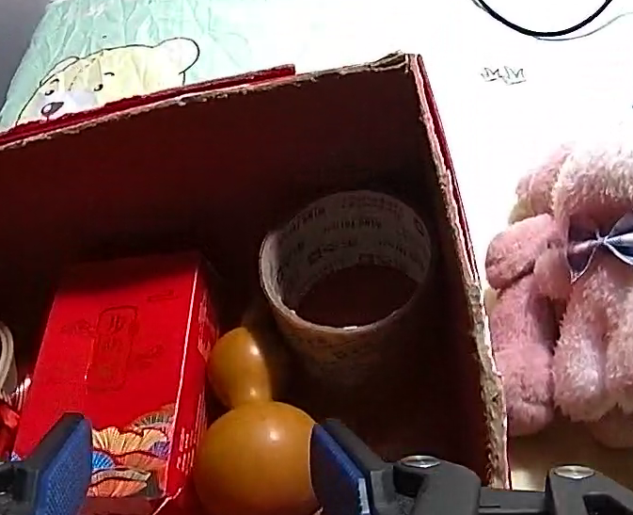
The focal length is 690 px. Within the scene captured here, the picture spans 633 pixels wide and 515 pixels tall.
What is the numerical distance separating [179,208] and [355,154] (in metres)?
0.08

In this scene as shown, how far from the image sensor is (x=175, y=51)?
505mm

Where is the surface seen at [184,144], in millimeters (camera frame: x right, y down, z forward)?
(-54, -47, 286)

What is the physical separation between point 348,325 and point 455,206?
13.1 cm

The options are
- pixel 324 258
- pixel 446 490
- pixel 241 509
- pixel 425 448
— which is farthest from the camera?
pixel 324 258

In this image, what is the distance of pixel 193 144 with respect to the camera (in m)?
0.29

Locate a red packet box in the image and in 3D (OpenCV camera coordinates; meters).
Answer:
[120,372], at (-0.083, 0.050, 0.290)

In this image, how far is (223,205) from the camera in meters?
0.32

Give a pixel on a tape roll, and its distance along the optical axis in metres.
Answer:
[345,286], 0.345 metres

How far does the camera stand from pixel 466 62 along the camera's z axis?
434 mm

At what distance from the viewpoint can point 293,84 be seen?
0.27 metres

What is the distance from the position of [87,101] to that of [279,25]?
15.3 centimetres

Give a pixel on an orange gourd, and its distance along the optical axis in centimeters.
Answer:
(254, 439), 25.1 centimeters

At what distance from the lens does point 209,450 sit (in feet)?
0.84

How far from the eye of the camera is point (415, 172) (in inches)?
11.99

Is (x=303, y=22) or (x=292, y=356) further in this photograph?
(x=303, y=22)

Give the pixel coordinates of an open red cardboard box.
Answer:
[462,306]

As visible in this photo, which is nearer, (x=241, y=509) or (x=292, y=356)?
(x=241, y=509)

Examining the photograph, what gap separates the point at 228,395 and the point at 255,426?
0.120 feet

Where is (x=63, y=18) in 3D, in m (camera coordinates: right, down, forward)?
(-0.222, -0.217, 0.576)

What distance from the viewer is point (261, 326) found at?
0.30 meters
